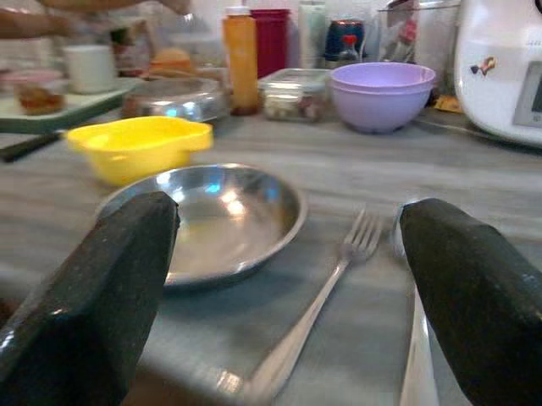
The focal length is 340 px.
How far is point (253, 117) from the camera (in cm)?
57.0
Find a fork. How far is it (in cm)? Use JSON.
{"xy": [326, 291], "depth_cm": 21.5}
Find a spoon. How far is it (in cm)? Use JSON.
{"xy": [414, 337], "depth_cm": 18.4}
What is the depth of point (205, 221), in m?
0.284
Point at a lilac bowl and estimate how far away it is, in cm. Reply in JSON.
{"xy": [382, 96], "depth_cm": 42.9}
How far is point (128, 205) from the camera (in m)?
0.082
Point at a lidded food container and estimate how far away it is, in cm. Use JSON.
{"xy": [296, 90], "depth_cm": 50.3}
